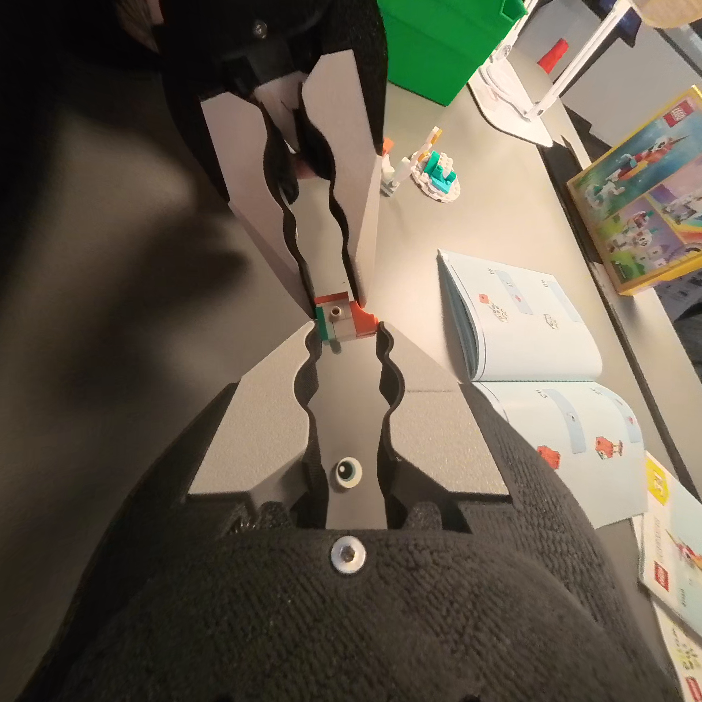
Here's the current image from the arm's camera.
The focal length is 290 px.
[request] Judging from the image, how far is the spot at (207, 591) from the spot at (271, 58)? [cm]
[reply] 17.9 cm.
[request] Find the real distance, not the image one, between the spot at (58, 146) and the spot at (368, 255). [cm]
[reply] 18.9 cm.
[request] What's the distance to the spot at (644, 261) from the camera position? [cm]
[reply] 37.5 cm.
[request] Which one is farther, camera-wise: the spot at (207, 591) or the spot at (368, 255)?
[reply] The spot at (368, 255).
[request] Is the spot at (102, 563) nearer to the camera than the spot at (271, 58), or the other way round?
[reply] The spot at (102, 563).
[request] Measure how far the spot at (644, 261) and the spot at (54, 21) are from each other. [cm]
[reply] 59.5 cm.
